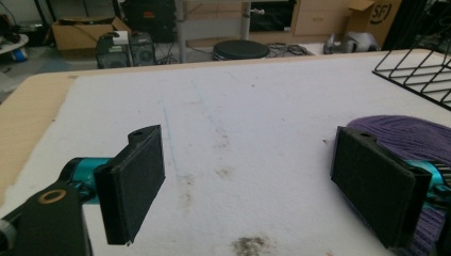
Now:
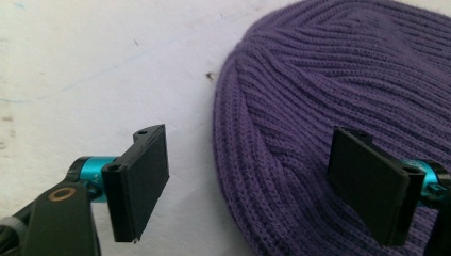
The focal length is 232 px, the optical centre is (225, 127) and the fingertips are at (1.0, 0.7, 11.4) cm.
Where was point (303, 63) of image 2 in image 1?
[383, 140]
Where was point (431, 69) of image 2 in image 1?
out of view
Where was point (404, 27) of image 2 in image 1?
out of view
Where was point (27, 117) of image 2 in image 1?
[233, 137]
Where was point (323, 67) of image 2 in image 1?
[395, 144]
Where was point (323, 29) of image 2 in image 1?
[394, 128]
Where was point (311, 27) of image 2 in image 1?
[387, 126]
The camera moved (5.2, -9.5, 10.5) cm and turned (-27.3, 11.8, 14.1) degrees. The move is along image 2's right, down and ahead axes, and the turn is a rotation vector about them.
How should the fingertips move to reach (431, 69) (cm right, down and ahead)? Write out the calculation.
In image 1: out of view, so can't triangulate
Depth ≈ 12.9 cm
Right of the camera ≈ 11.6 cm
Down from the camera ≈ -3.3 cm
Offset = (right, down, depth) - fingertips = (11.6, -3.3, 12.9) - (1.0, 0.7, 11.4) = (10.6, -4.0, 1.5) cm
Between the fingers? no
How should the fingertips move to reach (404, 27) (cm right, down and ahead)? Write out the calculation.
In image 1: out of view, so can't triangulate
Depth ≈ 15.4 cm
Right of the camera = (x - centre x) * depth / focal length = (404 - 225) * 15.4 / 232 = 11.9 cm
Down from the camera = (y - centre y) * depth / focal length = (27 - 127) * 15.4 / 232 = -6.6 cm
Offset = (right, down, depth) - fingertips = (11.9, -6.6, 15.4) - (1.0, 0.7, 11.4) = (10.9, -7.3, 4.0) cm
Between the fingers? no
